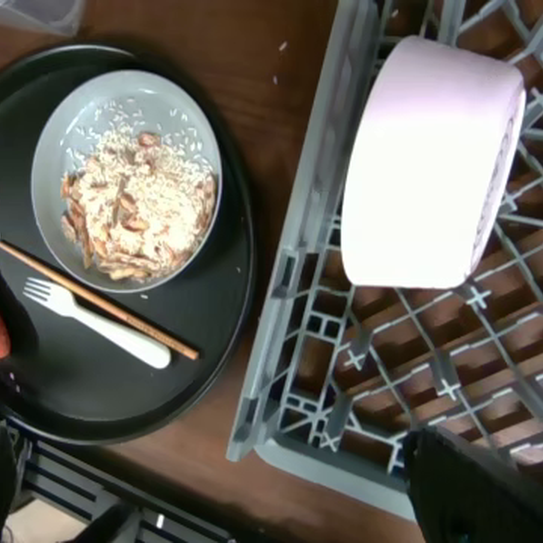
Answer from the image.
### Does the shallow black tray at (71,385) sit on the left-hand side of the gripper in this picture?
Yes

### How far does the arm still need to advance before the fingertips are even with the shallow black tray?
31.1 cm

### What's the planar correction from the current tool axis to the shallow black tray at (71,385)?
Left 13.9 cm, down 22.5 cm

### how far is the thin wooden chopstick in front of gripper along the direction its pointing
33.0 cm

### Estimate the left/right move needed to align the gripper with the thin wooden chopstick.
Left 11.5 cm

